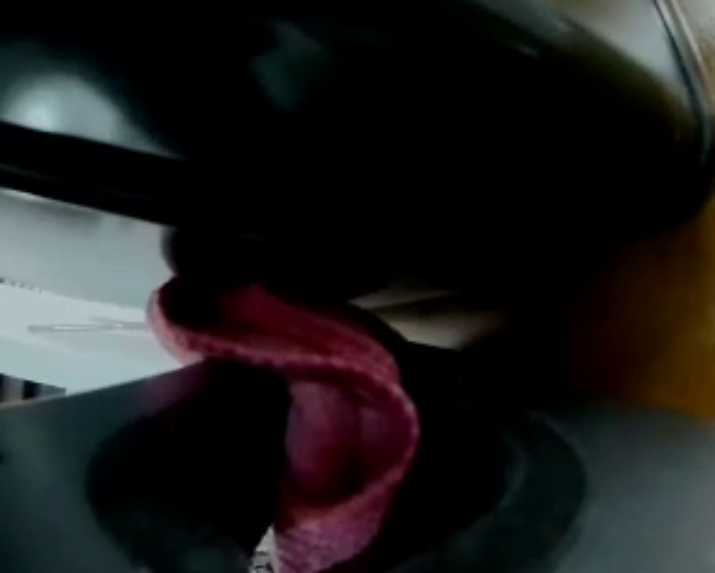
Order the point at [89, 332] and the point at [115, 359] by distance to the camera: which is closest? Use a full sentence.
Between the point at [115, 359] and the point at [89, 332], the nearer to the camera turns out to be the point at [115, 359].

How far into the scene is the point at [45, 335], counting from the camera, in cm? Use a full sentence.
In this image, the depth of the point at [45, 335] is roughly 93.9 centimetres.

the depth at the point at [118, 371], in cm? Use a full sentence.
From where the picture was taken, the point at [118, 371] is about 92.0 centimetres away.

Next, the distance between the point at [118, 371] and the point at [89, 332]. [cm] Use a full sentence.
A string stretched from the point at [118, 371] to the point at [89, 332] would measure 34.2 centimetres.

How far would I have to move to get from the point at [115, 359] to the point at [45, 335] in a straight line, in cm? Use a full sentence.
The direct distance between the point at [115, 359] and the point at [45, 335] works out to 27.4 centimetres.

